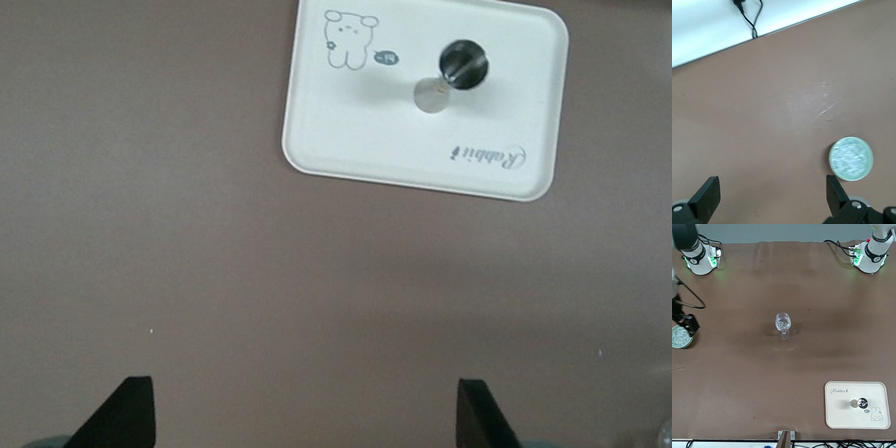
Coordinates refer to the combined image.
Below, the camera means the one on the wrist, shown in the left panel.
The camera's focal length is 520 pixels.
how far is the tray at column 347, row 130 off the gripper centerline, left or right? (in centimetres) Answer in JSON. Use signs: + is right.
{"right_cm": 2.0}
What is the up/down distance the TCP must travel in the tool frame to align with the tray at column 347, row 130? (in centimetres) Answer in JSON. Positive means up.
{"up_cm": 12.0}
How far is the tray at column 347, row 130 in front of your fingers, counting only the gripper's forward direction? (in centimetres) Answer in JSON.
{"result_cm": 42.1}
